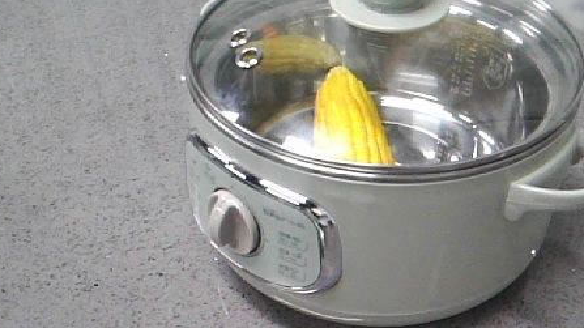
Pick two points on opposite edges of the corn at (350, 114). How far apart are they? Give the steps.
Real size ≈ 4.3 cm
Edges: (315, 114), (378, 114)
Size in the image = 378 − 315 = 63 px
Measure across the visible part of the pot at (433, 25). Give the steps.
Real size ≈ 23.5 cm
Edges: (188, 188), (580, 90)
Size in the image = √((580 − 188)² + (188 − 90)²) = 404 px
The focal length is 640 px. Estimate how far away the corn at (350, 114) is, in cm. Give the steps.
Distance from the camera = focal length × real size / size in the image = 640 × 4.3 / 63 = 43.7 cm
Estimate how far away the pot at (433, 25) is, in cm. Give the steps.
Distance from the camera = focal length × real size / size in the image = 640 × 23.5 / 404 = 37.2 cm
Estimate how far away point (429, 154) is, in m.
0.468
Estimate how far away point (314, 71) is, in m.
0.485
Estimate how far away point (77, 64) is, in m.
0.641
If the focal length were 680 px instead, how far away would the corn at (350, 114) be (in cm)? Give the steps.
Distance from the camera = focal length × real size / size in the image = 680 × 4.3 / 63 = 46.4 cm
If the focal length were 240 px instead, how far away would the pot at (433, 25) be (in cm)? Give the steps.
Distance from the camera = focal length × real size / size in the image = 240 × 23.5 / 404 = 14.0 cm
